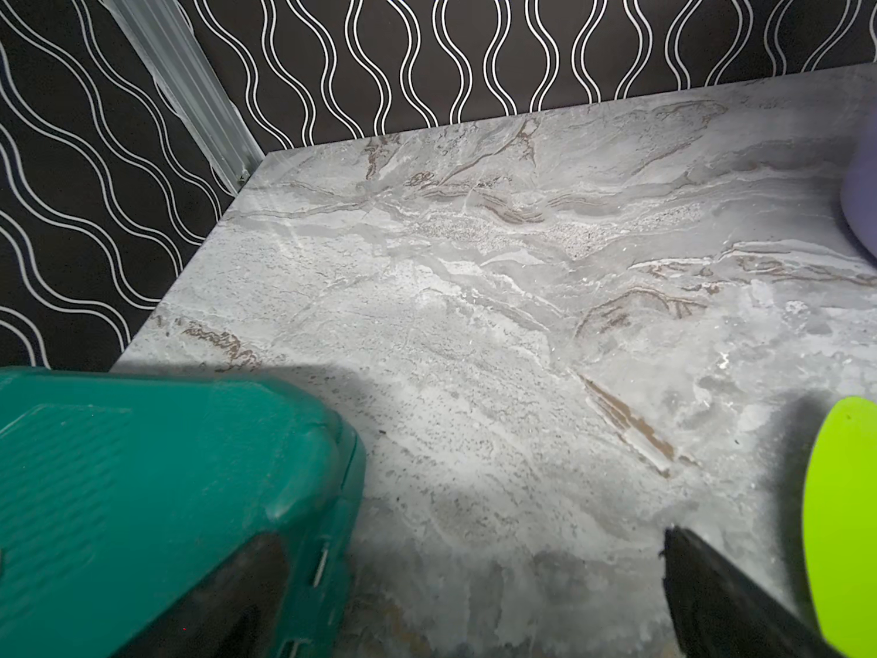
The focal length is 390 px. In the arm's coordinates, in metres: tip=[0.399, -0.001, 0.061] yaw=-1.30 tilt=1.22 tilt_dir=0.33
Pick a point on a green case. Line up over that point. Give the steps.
Green case: pixel (105, 486)
Where the gripper would land: (502, 603)
Error right in the picture ≈ -0.117 m
Error up in the picture ≈ 0.022 m
Picture right, in the arm's axes = (cos(yaw), sin(yaw)) = (cos(-1.30), sin(-1.30)) = (0.267, -0.964)
Picture up, in the arm's axes = (-sin(yaw), cos(yaw)) = (0.964, 0.267)
Move = error right · picture right + error up · picture up = -0.117 · (0.267, -0.964) + 0.022 · (0.964, 0.267) = (-0.010, 0.119) m
Target = tip + move = (0.399, -0.001) + (-0.010, 0.119) = (0.389, 0.118) m
Length of the move = √((-0.010)² + 0.119²) = 0.119 m
Lined up to begin with (within 0.02 m)? 0.119 ≥ 0.02, so no
